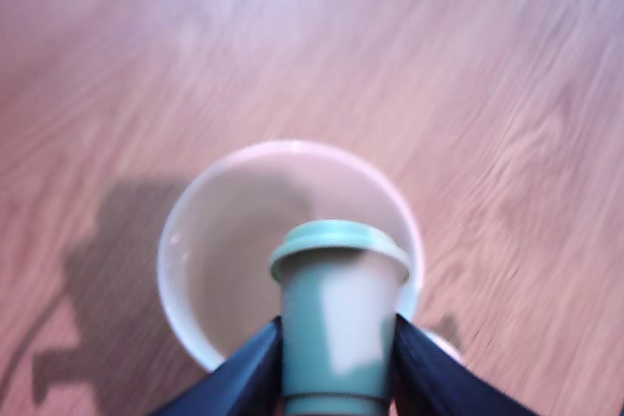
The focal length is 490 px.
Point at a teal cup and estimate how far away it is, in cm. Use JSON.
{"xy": [338, 321], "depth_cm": 10.4}
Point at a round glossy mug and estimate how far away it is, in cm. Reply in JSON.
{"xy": [182, 283], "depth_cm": 15.3}
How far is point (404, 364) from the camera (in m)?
0.11
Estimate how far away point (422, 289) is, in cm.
23.5
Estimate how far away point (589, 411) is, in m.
0.22
